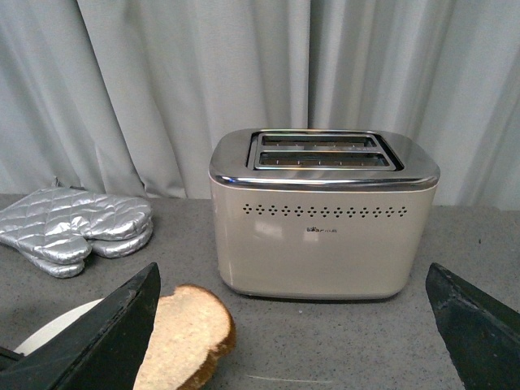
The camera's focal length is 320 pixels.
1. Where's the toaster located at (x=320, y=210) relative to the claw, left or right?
Right, no doubt.
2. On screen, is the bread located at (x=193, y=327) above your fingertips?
No.
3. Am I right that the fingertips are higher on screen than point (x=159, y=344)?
Yes.
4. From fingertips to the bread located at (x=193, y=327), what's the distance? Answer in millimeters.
About 227 millimeters from the bread located at (x=193, y=327).
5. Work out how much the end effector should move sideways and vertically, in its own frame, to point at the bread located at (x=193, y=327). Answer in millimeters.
It's 69 millimeters left and 179 millimeters down in the gripper's frame.
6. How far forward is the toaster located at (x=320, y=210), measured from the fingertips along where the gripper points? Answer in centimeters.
21.0 centimeters forward.
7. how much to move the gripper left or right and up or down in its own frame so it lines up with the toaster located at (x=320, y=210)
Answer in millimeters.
Go 54 millimeters right and 109 millimeters down.
